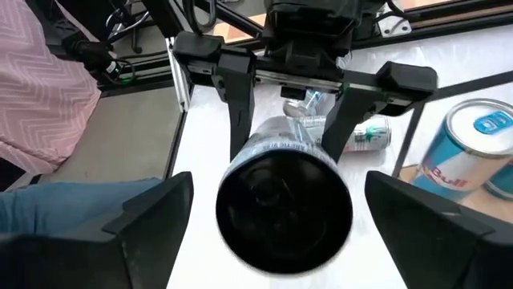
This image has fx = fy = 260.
Estimate the distance between the fingertips and the blue-lettered can at column 499, row 185. Answer in a sentence.
The Euclidean distance from the gripper fingertips to the blue-lettered can at column 499, row 185 is 11.5 inches.
